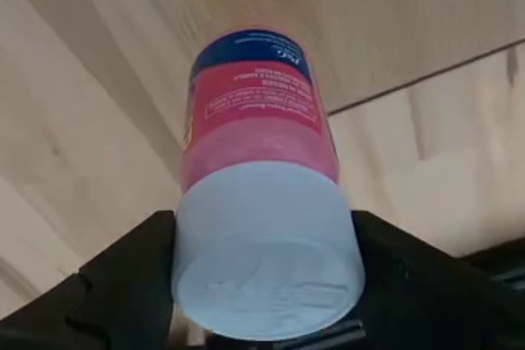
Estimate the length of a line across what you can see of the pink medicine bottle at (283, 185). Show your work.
True span ≈ 3.4 cm
Opposite edges: (180, 178), (340, 190)
Apparent span = √((340 − 180)² + (190 − 178)²) = 160 px
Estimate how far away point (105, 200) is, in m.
0.266
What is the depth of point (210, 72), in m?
0.127
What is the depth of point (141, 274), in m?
0.074
